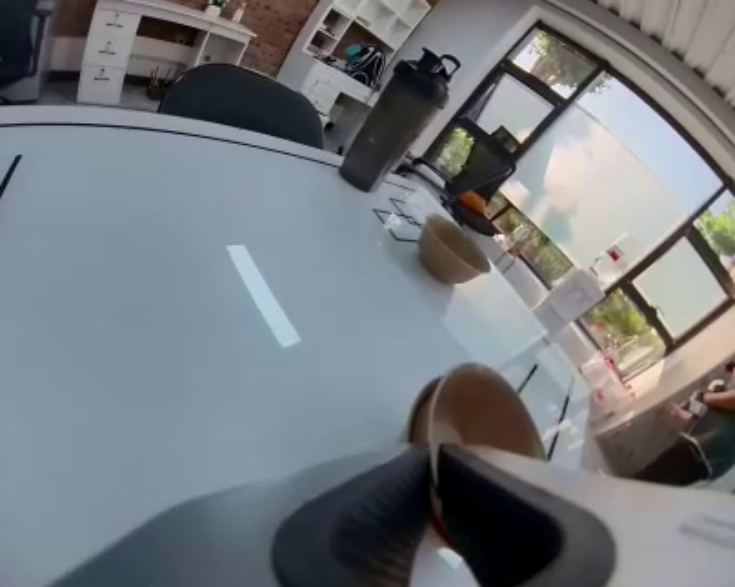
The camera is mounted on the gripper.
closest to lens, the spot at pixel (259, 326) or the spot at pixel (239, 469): the spot at pixel (239, 469)
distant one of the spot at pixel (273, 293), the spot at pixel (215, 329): the spot at pixel (273, 293)
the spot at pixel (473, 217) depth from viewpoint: 215.2 cm
